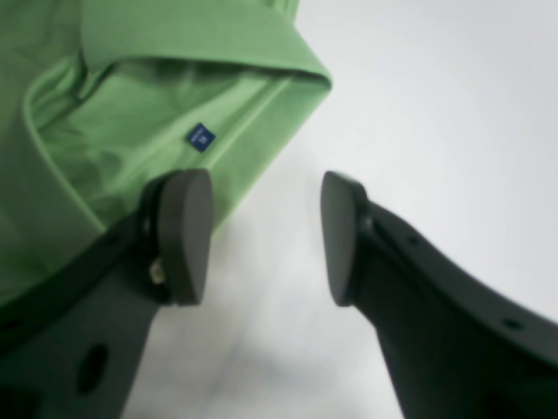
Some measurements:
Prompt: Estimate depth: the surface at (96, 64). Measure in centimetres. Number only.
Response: 14.2

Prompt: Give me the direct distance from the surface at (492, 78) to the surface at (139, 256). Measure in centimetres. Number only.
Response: 25.9

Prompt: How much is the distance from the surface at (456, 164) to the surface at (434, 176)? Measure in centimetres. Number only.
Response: 1.9

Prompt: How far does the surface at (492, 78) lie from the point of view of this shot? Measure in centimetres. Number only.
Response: 22.9

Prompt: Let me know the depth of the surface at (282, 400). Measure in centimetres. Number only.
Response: 15.8

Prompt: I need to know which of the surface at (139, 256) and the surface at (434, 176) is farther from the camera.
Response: surface at (434, 176)

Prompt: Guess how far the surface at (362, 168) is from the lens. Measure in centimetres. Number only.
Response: 19.9

